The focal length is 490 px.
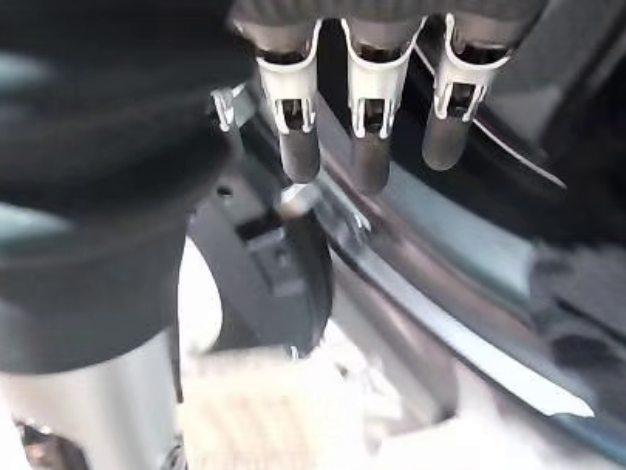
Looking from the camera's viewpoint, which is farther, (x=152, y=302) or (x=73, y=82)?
(x=152, y=302)

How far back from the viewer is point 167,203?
72 mm

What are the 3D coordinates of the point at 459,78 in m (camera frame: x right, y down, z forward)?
(0.037, -0.039, 0.131)

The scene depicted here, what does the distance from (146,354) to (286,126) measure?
0.330 ft

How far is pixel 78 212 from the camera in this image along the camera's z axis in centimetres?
6.6

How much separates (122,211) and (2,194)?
0.014m

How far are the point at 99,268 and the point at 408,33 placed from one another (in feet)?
0.293

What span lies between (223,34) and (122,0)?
1.3cm

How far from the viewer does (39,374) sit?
0.271 ft

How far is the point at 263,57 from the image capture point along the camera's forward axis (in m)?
0.136

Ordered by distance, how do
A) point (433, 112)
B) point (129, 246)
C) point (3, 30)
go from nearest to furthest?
point (3, 30), point (129, 246), point (433, 112)

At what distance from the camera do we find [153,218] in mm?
72

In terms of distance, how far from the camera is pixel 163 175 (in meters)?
0.071

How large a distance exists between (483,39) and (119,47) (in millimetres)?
81

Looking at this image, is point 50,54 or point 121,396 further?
point 121,396

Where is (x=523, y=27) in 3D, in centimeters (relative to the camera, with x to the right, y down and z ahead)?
(4.0, -3.9, 9.9)

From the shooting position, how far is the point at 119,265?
77mm

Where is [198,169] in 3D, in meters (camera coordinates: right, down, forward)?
(-0.017, -0.010, 0.075)

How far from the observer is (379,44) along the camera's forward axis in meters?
0.126

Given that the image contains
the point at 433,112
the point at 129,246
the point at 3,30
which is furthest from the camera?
the point at 433,112

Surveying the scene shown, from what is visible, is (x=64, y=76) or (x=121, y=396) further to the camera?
(x=121, y=396)

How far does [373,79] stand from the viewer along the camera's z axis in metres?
0.148

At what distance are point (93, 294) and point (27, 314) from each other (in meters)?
0.010
